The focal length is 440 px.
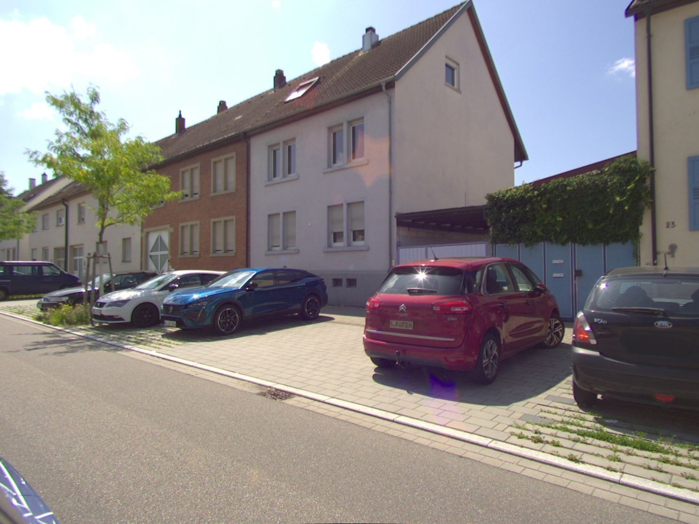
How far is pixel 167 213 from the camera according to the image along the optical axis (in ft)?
80.2

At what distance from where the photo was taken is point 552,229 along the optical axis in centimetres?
1096

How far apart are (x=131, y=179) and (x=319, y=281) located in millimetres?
6687

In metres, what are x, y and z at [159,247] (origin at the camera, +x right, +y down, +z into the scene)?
(-11.10, -0.80, 25.59)

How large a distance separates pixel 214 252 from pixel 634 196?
17573mm

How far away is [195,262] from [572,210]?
1776 cm

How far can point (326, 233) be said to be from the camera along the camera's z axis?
53.3 ft

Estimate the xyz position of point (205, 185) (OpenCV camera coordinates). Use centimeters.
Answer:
(-717, -371, 2185)

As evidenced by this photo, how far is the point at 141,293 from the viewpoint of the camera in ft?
37.7

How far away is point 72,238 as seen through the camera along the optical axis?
113 ft

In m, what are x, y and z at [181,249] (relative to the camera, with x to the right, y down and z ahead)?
(-9.01, -0.67, 23.58)

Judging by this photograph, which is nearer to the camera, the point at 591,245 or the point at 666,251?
the point at 666,251

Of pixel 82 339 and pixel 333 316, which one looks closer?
pixel 82 339

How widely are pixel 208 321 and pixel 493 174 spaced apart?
47.1 ft

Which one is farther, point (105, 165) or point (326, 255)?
point (326, 255)

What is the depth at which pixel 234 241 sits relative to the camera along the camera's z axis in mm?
20122

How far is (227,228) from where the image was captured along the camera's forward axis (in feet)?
68.1

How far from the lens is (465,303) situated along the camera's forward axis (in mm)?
5280

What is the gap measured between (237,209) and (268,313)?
34.0 ft

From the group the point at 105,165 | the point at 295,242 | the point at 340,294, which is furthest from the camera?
the point at 295,242

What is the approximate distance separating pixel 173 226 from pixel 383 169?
1445cm

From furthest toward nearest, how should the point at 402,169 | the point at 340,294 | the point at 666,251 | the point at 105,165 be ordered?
the point at 340,294
the point at 402,169
the point at 105,165
the point at 666,251

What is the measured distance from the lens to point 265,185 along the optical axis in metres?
18.6
